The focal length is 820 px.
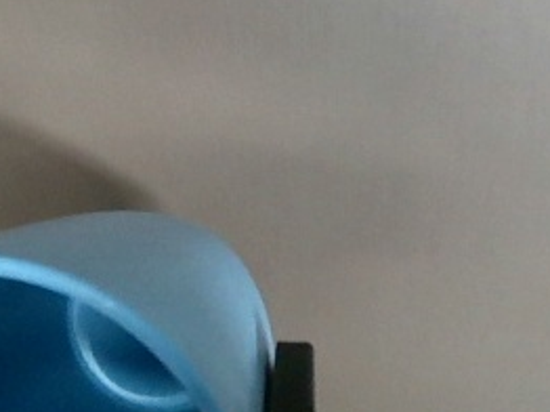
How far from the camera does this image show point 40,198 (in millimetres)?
219

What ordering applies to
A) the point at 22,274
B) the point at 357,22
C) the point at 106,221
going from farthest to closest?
the point at 357,22 > the point at 106,221 > the point at 22,274

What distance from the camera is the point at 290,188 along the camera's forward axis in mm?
246

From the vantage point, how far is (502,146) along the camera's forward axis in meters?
0.267

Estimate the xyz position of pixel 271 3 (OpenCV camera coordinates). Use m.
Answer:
(-0.001, -0.054, 0.213)

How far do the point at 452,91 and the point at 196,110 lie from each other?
8.2cm

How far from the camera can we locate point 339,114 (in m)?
0.238

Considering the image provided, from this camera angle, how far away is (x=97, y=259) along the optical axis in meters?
0.137

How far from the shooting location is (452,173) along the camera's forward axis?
265 millimetres

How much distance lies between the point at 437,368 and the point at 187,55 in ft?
0.532

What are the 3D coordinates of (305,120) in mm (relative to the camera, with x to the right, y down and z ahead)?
(9, -25, 236)

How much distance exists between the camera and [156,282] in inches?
5.44

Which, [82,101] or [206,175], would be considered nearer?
[82,101]

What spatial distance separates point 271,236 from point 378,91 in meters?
0.055

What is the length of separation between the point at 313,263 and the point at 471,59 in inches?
3.20

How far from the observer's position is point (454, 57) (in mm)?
243

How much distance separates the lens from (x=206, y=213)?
0.240 meters

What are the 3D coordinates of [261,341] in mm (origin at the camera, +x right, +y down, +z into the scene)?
(-3, 28, 175)

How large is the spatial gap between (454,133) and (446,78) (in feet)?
0.067

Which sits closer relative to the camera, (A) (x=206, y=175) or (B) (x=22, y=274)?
(B) (x=22, y=274)

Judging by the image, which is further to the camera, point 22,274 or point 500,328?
point 500,328

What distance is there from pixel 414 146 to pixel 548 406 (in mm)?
156

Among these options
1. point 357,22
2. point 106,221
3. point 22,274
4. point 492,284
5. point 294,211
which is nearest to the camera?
point 22,274
